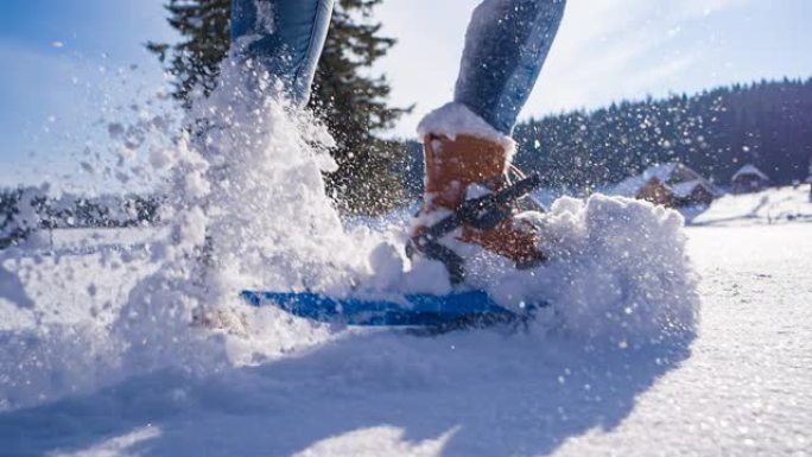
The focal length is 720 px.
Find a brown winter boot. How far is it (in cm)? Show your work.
Pixel: (456, 184)
Endpoints: (429, 134), (530, 265)
Apparent size = √((530 - 429)² + (265 - 134)²) = 165 px
Real size ≈ 24.3 cm
Depth = focal length × real size / apparent size = 720 × 24.3 / 165 = 106.0 cm
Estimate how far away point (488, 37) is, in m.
1.084
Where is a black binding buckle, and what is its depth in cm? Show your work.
Pixel: (473, 217)
Endpoints: (410, 256), (538, 175)
Apparent size = √((538 - 410)² + (256 - 175)²) = 151 px
Real size ≈ 21.5 cm
Depth = focal length × real size / apparent size = 720 × 21.5 / 151 = 102.5 cm
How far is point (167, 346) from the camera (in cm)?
79.8
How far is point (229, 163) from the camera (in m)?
0.960
